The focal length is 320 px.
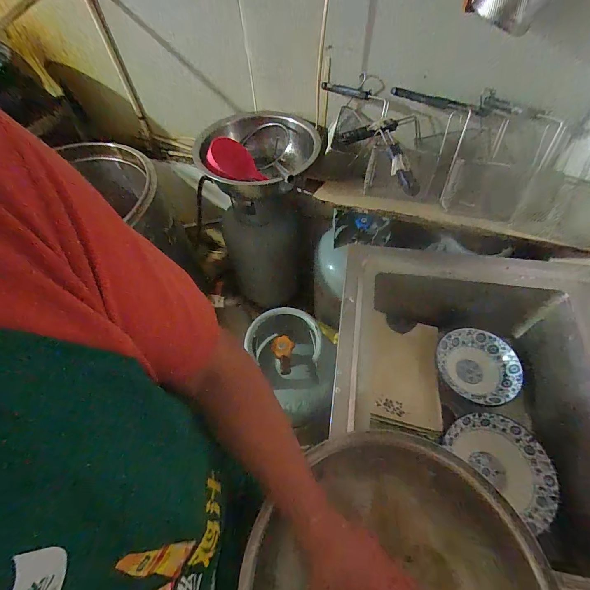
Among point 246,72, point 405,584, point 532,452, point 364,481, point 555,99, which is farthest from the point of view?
point 246,72

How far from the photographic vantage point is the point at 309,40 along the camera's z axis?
2.527 ft

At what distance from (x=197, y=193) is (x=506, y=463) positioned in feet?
4.832

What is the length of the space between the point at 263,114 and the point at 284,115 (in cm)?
8.4

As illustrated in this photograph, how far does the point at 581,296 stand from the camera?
2.281ft

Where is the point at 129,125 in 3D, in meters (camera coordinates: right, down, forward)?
(-0.701, -0.720, 1.364)

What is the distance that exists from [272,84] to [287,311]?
2.426ft

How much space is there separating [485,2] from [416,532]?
103.7 cm

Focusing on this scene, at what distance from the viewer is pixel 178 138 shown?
4.431ft

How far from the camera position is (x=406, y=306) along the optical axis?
0.812 m

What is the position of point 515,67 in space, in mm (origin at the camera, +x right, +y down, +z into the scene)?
(575, -594, 838)

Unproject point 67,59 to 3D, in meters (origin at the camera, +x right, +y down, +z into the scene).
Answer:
(-0.856, -0.887, 1.208)

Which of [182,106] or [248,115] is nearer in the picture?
[248,115]

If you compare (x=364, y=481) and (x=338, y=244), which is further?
(x=338, y=244)

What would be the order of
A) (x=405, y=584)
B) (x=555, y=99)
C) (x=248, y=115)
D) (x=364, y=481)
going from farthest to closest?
(x=248, y=115) > (x=555, y=99) > (x=364, y=481) > (x=405, y=584)

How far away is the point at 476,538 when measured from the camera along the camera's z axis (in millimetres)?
453

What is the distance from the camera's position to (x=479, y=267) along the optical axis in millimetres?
760

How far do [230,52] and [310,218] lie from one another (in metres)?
0.623

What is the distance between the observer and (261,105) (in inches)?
43.72

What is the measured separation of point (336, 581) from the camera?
1.145 ft

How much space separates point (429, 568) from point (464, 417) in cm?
38.2

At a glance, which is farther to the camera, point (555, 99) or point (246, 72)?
point (246, 72)

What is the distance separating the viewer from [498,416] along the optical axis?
0.729 metres
